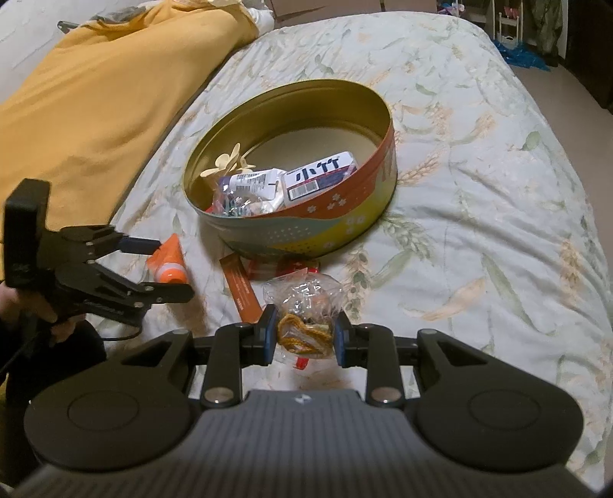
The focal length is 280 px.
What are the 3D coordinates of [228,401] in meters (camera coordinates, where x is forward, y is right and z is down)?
(0.056, -0.017, 0.036)

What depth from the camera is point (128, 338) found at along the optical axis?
0.310m

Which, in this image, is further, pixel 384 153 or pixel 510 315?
pixel 384 153

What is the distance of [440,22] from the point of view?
58.1 cm

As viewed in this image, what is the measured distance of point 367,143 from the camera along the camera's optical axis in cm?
37.2

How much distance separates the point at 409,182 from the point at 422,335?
0.873 ft

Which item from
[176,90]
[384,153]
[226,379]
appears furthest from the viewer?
[176,90]

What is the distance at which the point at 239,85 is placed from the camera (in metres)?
0.601

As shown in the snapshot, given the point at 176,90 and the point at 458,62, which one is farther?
the point at 176,90

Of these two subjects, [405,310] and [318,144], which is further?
[318,144]

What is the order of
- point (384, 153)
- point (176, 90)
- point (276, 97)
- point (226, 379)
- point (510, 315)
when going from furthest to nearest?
point (176, 90)
point (276, 97)
point (384, 153)
point (510, 315)
point (226, 379)

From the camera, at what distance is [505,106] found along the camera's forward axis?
33.5 cm

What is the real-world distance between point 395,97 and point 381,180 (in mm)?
237

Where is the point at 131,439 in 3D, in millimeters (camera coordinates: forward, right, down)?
(38, -33, 38)

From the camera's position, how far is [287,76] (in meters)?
0.549

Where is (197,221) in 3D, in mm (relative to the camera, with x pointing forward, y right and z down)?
(389, -151, -30)

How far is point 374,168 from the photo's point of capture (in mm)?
257

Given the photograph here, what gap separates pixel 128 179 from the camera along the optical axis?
480 millimetres

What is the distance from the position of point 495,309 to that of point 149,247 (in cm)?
35.5

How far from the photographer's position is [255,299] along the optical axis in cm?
28.9

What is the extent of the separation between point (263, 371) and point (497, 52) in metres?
0.877

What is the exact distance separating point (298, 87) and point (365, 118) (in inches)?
4.38

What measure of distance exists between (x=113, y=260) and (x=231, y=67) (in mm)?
614
